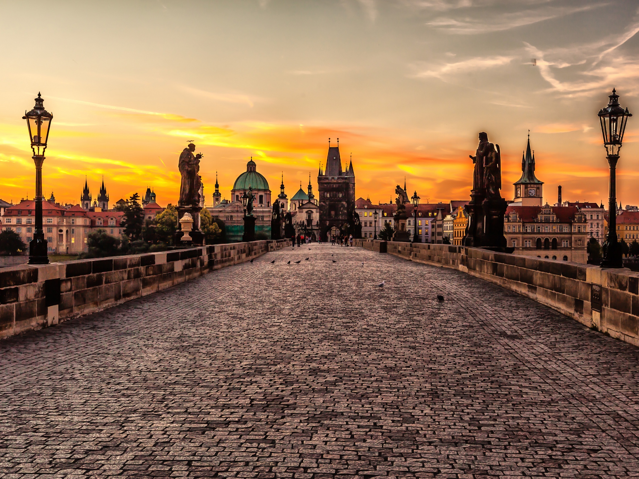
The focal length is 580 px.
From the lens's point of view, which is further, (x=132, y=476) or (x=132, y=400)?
(x=132, y=400)

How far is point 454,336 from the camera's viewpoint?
7.84 meters

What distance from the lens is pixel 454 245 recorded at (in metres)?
20.0

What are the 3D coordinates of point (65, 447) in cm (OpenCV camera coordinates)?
(-172, 142, 395)

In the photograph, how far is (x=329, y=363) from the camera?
20.4 feet

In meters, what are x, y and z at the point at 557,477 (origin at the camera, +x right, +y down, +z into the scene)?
(1.45, 1.45, 3.46)

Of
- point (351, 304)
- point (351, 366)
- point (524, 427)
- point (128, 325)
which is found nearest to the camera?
point (524, 427)

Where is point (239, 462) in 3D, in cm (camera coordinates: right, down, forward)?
(-51, 142, 367)

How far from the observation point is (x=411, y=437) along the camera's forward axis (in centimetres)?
407

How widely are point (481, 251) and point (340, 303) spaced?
681cm

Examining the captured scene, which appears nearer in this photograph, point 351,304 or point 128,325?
point 128,325

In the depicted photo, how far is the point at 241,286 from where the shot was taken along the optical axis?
48.8 ft

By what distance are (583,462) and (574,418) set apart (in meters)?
0.89

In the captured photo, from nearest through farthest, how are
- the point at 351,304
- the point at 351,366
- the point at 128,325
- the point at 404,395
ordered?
the point at 404,395 < the point at 351,366 < the point at 128,325 < the point at 351,304

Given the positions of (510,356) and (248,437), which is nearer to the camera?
(248,437)

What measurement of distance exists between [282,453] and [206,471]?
513 millimetres

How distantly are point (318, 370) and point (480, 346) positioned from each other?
2.37 metres

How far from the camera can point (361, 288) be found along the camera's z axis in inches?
555

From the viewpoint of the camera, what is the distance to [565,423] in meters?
4.38

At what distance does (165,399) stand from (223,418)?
31.2 inches

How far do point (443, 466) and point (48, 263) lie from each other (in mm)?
8135

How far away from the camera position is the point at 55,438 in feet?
13.5

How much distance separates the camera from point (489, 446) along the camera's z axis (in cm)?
393
